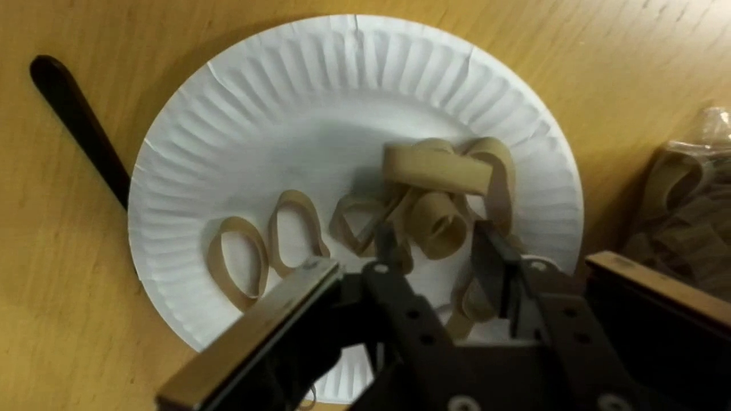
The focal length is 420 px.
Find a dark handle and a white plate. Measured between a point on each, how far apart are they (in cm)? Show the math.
Dark handle: pixel (80, 122), depth ≈ 19.7 cm
White plate: pixel (274, 137), depth ≈ 20.1 cm
Offset in the image plane ≈ 9.0 cm
Depth offset = 20.1 - 19.7 = 0.4 cm
Total distance = sqrt(offset in the image plane^2 + depth offset^2) = sqrt(9.0^2 + 0.4^2) = 9.0 cm
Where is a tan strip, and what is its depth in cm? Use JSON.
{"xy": [437, 168], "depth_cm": 18.0}
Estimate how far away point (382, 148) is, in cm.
20.3
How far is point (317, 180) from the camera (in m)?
0.211
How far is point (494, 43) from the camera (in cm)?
18.2
